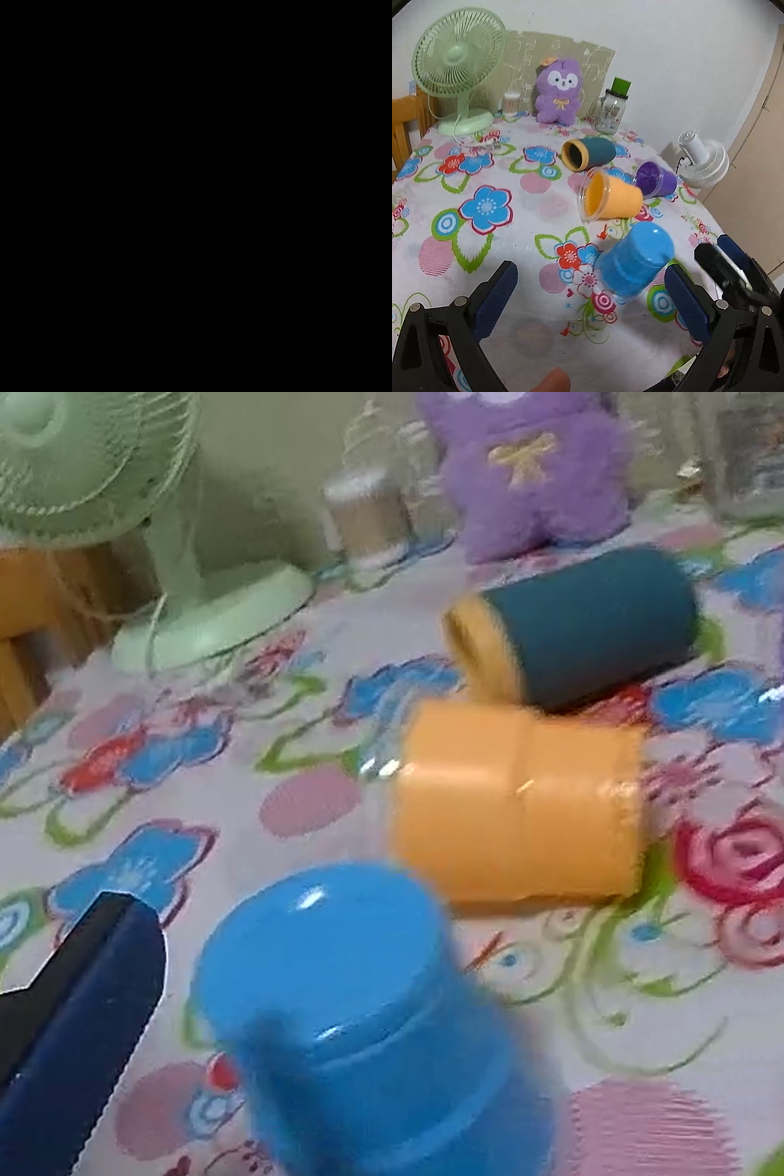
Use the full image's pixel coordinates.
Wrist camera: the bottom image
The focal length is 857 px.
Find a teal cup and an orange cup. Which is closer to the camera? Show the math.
Teal cup: pixel (583, 630), depth ≈ 36.9 cm
Orange cup: pixel (521, 816), depth ≈ 23.3 cm
Depths: 23.3 < 36.9
Answer: orange cup
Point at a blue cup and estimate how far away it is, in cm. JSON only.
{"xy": [375, 1060], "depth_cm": 13.9}
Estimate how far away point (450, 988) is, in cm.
15.1
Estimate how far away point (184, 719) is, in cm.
49.7
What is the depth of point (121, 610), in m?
0.74
